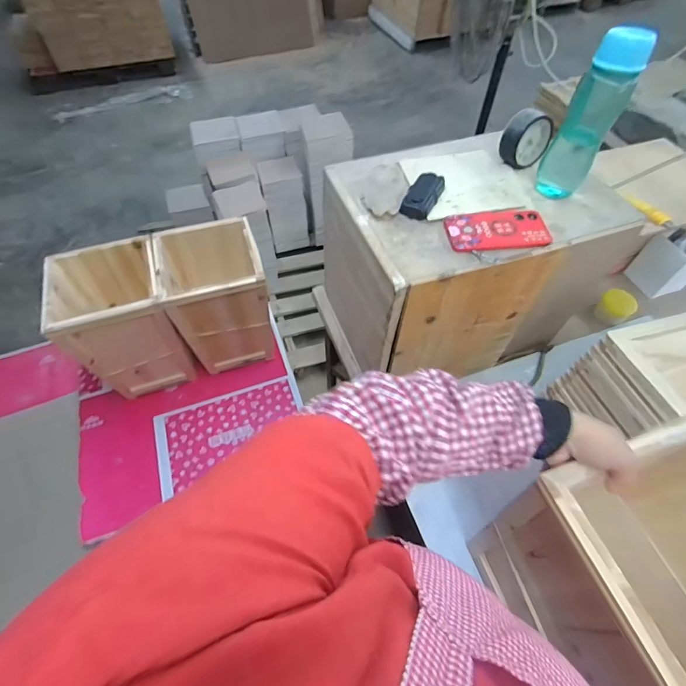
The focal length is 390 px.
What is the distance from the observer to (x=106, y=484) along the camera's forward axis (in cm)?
102.8

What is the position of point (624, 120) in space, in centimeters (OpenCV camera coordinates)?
(120.2, -95.2, 166.3)

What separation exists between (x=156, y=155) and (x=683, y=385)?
276.3cm

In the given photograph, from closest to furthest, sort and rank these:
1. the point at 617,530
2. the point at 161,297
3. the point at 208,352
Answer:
1. the point at 617,530
2. the point at 161,297
3. the point at 208,352

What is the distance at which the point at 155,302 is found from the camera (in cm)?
86.6

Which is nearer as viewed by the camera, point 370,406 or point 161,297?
point 370,406

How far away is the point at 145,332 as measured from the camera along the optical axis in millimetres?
954

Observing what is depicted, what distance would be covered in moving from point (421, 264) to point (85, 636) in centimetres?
57.2

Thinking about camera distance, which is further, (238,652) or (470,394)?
(470,394)

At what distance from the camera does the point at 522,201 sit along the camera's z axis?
2.307ft

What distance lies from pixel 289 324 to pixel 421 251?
1132 mm

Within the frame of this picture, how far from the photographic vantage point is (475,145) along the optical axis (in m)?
0.77

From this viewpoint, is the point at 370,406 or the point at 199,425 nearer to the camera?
the point at 370,406

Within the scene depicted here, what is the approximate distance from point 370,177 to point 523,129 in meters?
0.30

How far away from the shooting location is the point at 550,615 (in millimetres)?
488

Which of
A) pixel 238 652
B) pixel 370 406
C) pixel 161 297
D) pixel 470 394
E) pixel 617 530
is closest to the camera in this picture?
pixel 238 652

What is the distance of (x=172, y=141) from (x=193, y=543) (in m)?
2.83

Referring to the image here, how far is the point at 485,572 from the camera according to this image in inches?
25.71

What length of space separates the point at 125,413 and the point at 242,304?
52.3cm

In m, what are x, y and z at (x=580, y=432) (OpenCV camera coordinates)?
(0.235, 0.088, 0.385)

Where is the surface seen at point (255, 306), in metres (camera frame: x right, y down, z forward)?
(-0.223, -0.092, 0.985)

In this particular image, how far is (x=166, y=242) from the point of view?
1010 millimetres

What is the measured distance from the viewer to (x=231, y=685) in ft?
0.36
